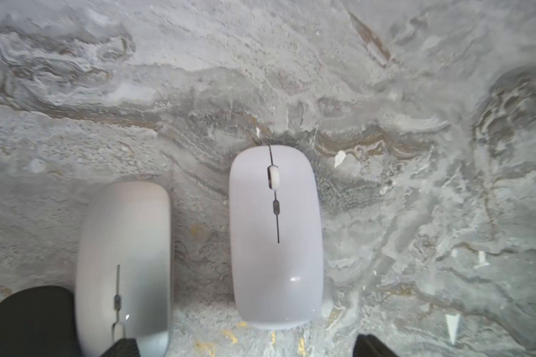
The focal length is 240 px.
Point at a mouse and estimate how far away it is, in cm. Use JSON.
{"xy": [277, 240], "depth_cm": 14.0}
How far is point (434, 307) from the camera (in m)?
0.161
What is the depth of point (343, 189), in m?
0.168
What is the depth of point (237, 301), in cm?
14.0
